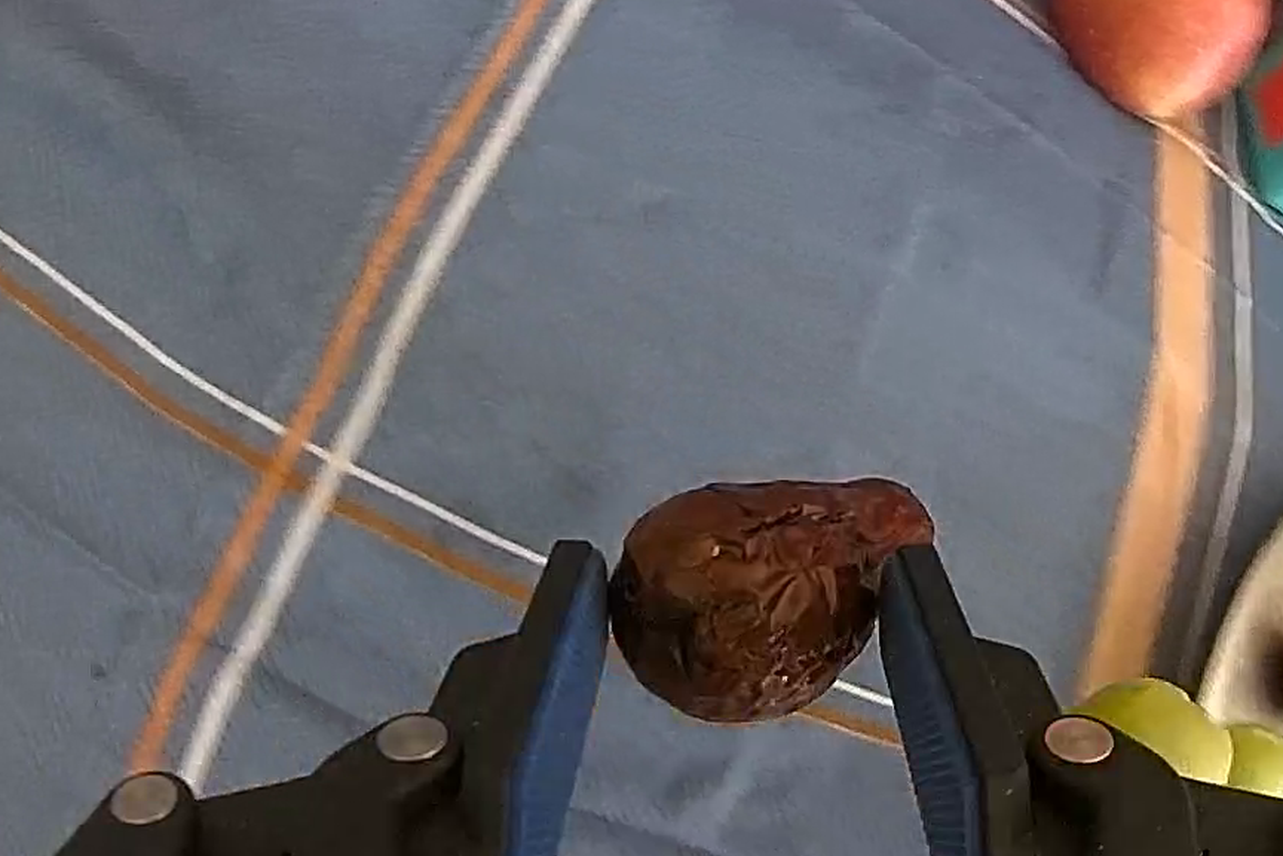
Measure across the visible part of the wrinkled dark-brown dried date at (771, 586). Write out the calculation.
True span ~ 3.2 cm
Endpoints: (770, 482), (774, 720)
Apparent span = sqrt((774 - 770)**2 + (720 - 482)**2) = 238 px
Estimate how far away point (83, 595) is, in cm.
13.1
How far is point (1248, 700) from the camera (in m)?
0.236
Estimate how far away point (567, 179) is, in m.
0.198
